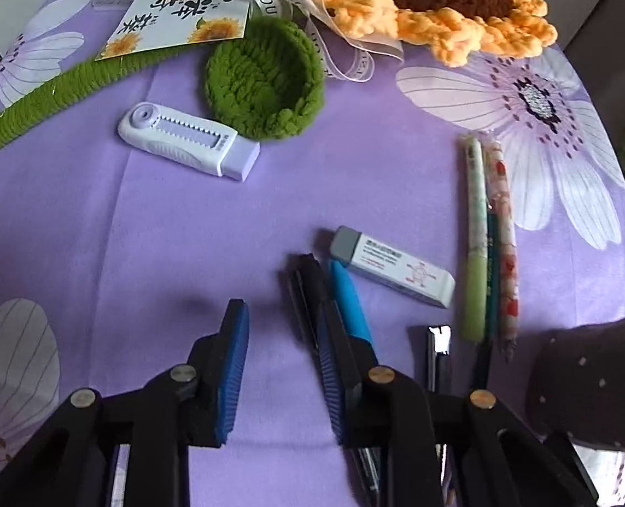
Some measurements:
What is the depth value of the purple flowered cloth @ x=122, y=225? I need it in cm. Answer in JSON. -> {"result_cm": 14.4}
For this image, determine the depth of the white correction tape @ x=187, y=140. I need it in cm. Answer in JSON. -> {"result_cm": 14.7}
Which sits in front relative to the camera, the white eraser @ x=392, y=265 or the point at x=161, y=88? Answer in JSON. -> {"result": "white eraser @ x=392, y=265"}
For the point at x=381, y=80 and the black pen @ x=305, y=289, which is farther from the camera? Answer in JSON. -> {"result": "point at x=381, y=80"}
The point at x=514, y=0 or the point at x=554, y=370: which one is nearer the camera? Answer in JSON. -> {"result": "point at x=554, y=370"}
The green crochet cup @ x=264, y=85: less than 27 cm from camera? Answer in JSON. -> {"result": true}
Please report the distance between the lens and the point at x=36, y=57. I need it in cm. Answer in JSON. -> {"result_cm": 16.7}
